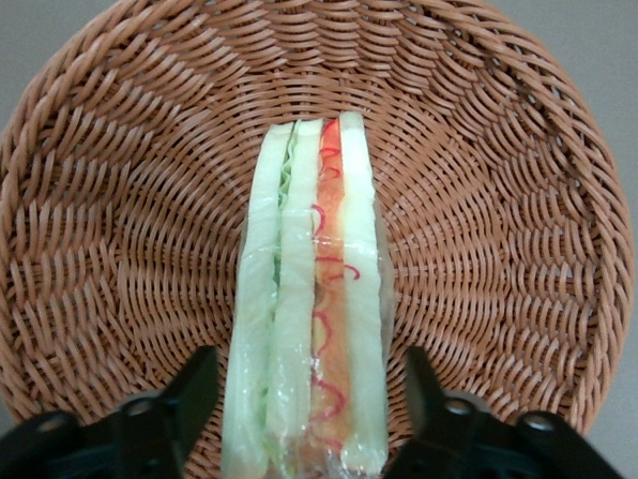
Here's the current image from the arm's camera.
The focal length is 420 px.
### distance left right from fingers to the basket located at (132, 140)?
left by 9.4 centimetres

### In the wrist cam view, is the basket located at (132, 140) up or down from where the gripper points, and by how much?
up by 8.7 centimetres

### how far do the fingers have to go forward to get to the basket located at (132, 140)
5.9 centimetres

